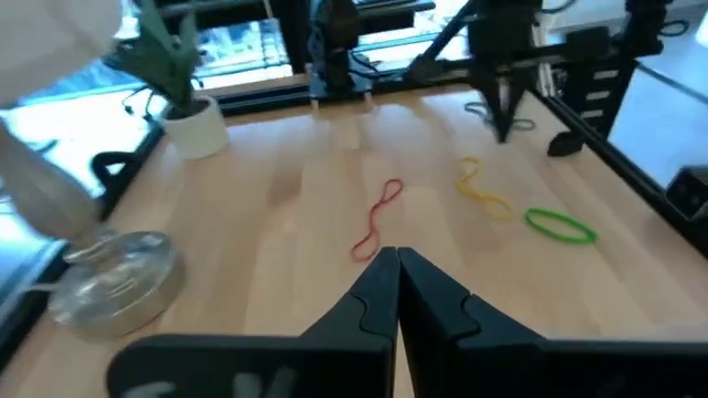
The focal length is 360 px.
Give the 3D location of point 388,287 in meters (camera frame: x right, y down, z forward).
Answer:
(0.007, 0.018, 0.078)

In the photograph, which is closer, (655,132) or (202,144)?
(202,144)

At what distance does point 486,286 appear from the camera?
1.179 ft

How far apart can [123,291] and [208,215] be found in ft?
0.52

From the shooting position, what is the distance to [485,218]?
1.417 ft

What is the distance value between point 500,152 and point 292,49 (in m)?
0.70

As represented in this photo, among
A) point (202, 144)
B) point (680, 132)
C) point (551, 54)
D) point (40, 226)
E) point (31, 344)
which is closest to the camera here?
point (40, 226)

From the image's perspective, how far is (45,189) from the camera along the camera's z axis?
0.30m

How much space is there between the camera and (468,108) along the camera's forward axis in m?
0.64

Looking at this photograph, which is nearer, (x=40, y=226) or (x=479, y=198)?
(x=40, y=226)

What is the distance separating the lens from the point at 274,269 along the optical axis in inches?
16.18

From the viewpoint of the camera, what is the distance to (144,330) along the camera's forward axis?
370 millimetres

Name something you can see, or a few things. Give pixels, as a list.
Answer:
- red band (371, 221)
- yellow band (478, 194)

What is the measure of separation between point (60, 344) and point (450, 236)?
0.43 metres

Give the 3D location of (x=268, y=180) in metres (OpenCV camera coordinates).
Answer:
(-0.135, -0.034, 0.545)

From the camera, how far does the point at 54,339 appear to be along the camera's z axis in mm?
373

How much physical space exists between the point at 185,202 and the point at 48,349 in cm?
23.2

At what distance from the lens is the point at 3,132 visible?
27.6 cm
